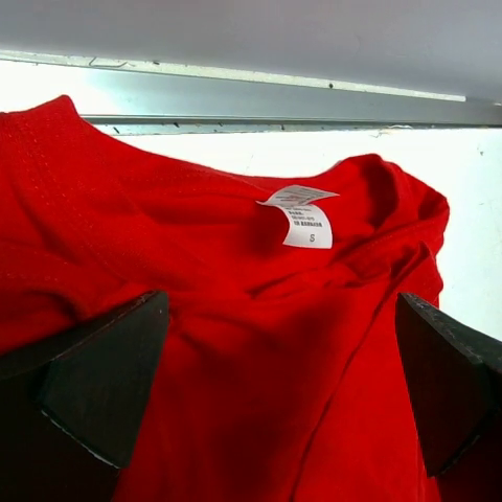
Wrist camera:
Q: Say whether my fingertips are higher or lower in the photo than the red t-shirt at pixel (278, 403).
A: The fingertips are higher in the photo.
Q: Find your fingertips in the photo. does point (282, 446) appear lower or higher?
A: Point (282, 446) is lower in the photo.
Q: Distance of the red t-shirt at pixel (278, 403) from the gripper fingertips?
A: Something like 5.0 centimeters.
